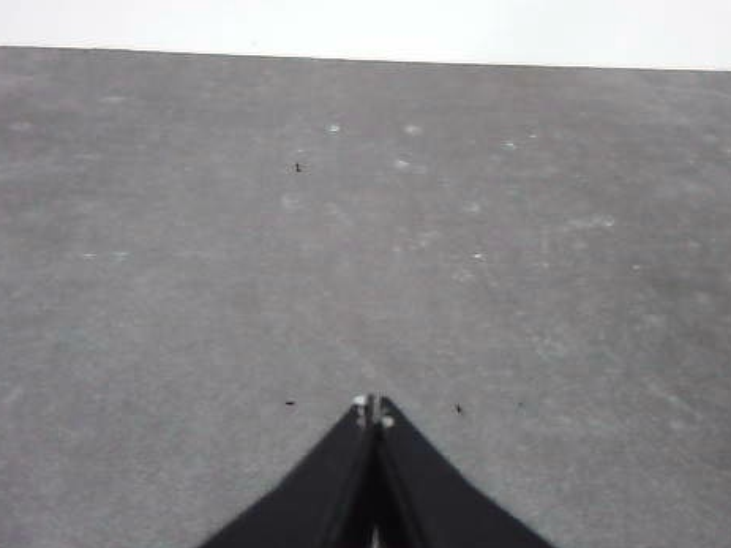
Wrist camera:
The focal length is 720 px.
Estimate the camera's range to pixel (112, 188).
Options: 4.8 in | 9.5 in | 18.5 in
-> 18.5 in
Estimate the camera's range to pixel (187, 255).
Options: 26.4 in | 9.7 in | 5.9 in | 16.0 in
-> 16.0 in
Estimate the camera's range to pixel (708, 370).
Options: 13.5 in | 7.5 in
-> 13.5 in
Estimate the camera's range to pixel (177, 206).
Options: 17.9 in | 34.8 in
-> 17.9 in
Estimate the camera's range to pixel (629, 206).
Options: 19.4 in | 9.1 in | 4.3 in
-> 19.4 in
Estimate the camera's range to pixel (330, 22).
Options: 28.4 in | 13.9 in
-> 28.4 in
